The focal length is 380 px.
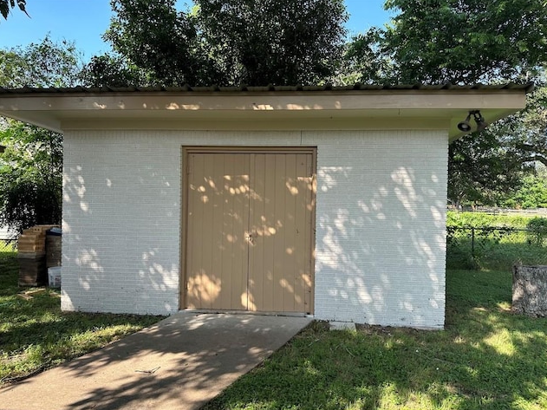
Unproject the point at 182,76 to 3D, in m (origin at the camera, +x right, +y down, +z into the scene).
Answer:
(-2.51, -3.54, 10.33)

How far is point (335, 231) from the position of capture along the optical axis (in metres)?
4.90

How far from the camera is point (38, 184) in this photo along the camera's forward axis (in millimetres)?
9470

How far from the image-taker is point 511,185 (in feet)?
32.1

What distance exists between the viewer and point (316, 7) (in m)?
10.0

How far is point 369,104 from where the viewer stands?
13.9 feet

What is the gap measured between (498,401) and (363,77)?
8586 mm

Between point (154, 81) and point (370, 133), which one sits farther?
point (154, 81)

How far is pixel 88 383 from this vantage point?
125 inches

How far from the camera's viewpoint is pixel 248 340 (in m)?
4.17

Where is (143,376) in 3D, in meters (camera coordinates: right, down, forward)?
(-1.15, 1.51, 3.31)

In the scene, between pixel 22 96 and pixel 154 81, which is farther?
pixel 154 81

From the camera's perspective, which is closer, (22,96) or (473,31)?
(22,96)

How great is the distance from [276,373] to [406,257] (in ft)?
7.75

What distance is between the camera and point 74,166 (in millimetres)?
5153

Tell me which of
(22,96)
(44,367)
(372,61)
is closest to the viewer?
(44,367)

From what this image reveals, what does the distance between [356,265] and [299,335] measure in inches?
47.1

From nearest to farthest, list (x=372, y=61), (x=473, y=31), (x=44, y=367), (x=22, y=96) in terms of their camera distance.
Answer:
1. (x=44, y=367)
2. (x=22, y=96)
3. (x=473, y=31)
4. (x=372, y=61)

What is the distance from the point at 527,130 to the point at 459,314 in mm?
9372

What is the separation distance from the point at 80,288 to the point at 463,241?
9.86m

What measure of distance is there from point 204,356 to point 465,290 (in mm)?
5099

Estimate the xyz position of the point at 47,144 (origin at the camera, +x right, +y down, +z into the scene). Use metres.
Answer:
(-6.07, -1.63, 10.05)

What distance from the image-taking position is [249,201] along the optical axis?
5.11m
